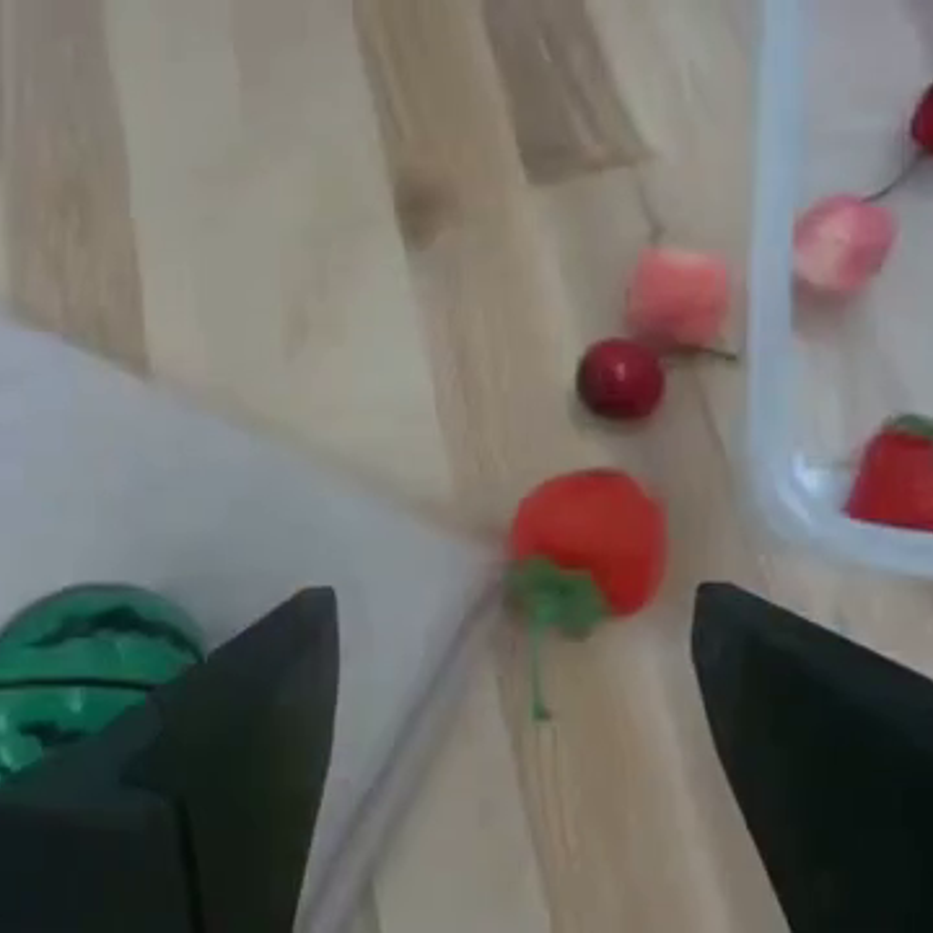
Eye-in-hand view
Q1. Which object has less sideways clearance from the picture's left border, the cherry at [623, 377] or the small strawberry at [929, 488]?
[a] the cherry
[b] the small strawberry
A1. a

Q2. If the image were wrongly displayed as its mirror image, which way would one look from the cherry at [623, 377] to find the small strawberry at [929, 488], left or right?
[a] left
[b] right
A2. a

